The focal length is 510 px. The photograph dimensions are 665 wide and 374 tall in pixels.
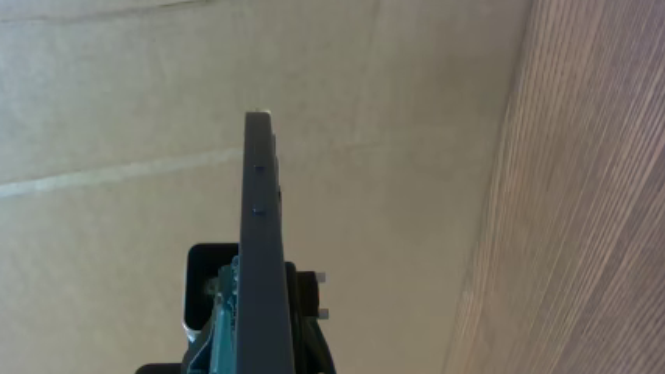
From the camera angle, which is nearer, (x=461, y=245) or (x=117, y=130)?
(x=117, y=130)

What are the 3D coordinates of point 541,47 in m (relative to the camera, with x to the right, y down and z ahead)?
(0.164, -0.110, 0.430)

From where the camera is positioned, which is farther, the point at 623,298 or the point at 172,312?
the point at 172,312

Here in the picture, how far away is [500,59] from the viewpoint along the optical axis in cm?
46.3

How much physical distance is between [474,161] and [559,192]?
0.349ft

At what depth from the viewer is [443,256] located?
0.61m

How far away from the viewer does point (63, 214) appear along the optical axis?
1.484 ft

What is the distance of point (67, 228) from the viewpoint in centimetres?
46.3

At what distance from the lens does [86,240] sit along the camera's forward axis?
476 mm

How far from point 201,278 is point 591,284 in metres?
0.33

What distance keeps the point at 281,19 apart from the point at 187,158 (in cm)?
14.7

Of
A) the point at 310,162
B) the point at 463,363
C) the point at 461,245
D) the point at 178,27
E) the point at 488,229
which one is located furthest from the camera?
the point at 463,363

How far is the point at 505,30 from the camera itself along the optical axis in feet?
1.46

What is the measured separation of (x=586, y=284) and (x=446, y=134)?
17.7cm

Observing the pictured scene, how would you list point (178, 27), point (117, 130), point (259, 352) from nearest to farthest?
point (259, 352) → point (178, 27) → point (117, 130)

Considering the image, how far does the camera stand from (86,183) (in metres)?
0.44

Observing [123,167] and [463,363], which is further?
[463,363]

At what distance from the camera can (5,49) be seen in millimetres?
354

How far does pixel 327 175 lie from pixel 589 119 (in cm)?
22.2

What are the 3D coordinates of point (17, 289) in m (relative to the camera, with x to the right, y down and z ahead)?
(-0.332, 0.107, 0.494)

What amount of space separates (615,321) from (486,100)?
0.21m

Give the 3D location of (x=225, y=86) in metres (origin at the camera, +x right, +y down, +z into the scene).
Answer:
(-0.089, -0.083, 0.416)

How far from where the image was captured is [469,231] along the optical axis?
0.59 metres
